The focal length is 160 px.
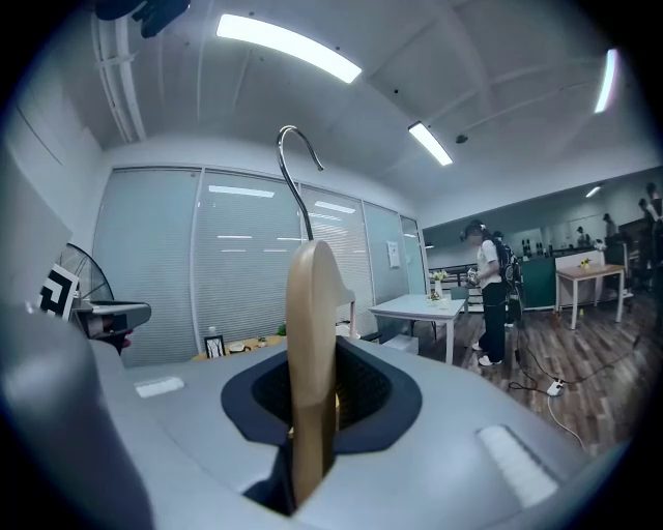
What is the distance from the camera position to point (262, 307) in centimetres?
137.6

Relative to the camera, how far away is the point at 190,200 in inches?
43.37

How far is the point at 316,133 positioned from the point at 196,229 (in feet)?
7.148

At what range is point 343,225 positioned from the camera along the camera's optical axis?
6.709 ft

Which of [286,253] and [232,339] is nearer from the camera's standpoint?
[232,339]

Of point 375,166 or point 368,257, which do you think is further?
point 375,166

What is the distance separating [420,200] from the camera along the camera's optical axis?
325.5cm

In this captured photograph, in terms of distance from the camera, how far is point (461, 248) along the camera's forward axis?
10.996 ft

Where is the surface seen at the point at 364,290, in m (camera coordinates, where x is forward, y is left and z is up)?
(2.083, -0.465, -0.373)

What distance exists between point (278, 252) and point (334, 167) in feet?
5.125

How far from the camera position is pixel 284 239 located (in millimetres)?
1583

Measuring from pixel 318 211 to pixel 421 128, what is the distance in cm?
163.3

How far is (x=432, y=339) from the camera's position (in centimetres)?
204.5

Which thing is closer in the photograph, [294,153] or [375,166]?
[294,153]

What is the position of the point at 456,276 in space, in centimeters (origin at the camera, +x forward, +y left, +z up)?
(302.3, -290.1, -32.2)

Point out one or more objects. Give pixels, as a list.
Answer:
- metal hook (288, 177)

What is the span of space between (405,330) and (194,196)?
3.537 meters

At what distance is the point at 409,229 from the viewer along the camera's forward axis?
3.125m
